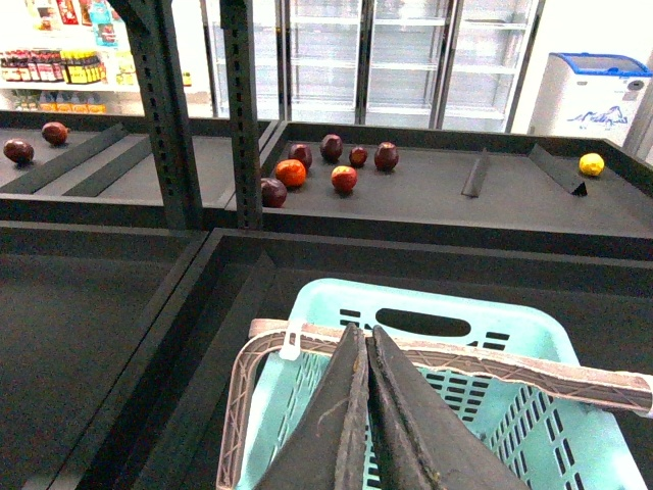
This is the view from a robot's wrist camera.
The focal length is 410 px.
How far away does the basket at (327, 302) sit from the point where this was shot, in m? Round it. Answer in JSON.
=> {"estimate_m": 0.49}
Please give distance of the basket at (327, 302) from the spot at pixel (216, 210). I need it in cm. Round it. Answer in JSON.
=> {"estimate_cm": 53}
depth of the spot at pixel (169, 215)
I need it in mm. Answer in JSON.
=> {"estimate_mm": 853}
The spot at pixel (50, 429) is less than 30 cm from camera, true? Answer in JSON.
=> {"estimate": false}
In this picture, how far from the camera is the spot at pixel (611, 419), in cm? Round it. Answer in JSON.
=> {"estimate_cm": 33}
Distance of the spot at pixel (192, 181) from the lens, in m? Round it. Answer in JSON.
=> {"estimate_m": 0.85}
